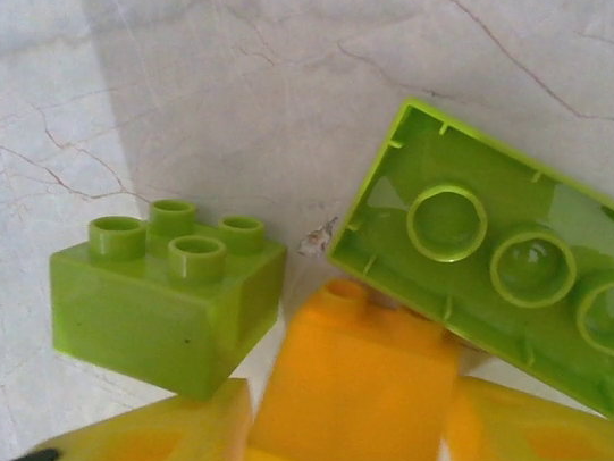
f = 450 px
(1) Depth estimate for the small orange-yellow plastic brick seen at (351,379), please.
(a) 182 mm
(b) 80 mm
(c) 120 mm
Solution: b
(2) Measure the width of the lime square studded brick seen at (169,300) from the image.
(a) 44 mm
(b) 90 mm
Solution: a
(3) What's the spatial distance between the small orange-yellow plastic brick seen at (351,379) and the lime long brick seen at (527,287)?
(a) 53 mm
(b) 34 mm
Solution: b
